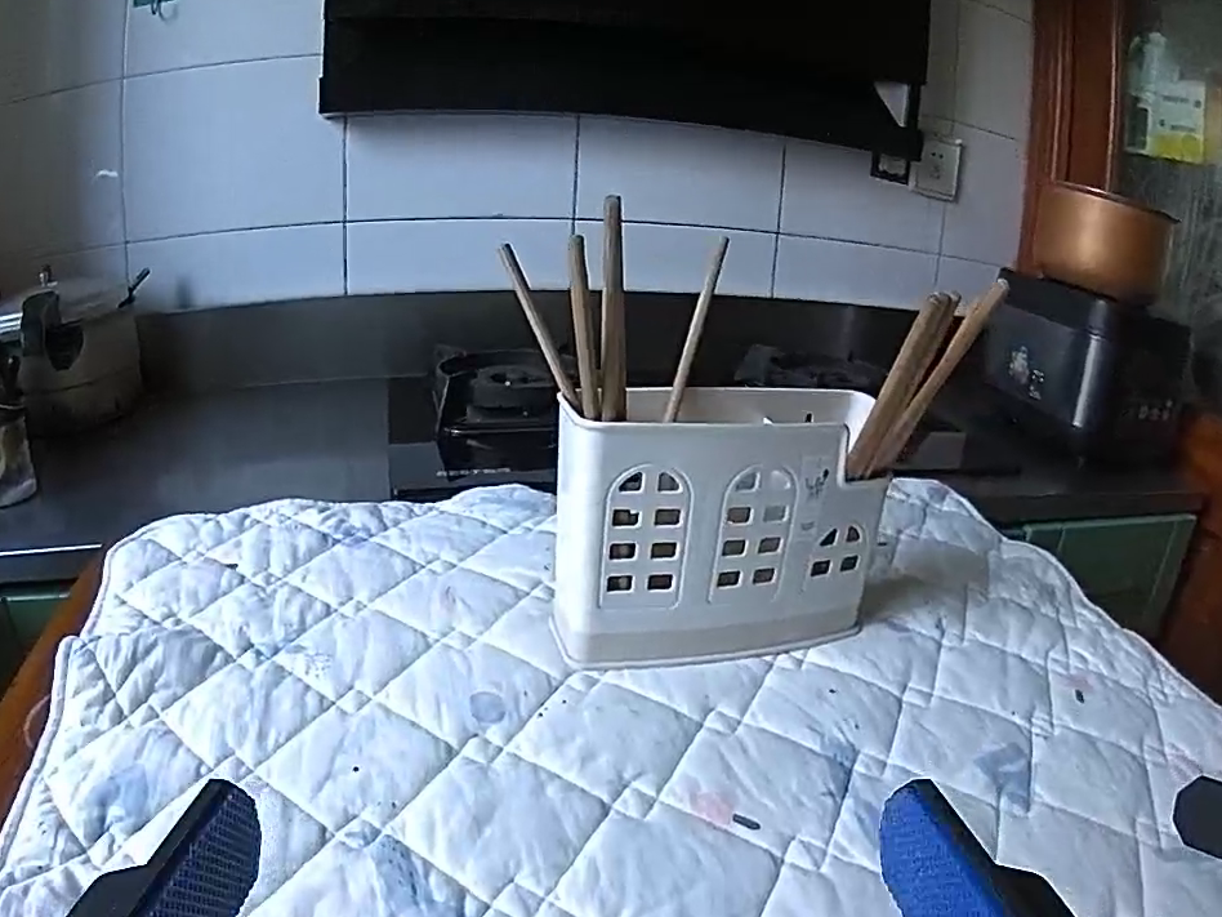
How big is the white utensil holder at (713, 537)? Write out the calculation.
Real size ≈ 16.0 cm
Edges: (720, 388), (720, 659)
Size in the image = 659 − 388 = 271 px
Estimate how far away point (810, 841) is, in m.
0.33
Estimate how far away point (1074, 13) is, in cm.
95.9
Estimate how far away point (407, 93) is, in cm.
90.6
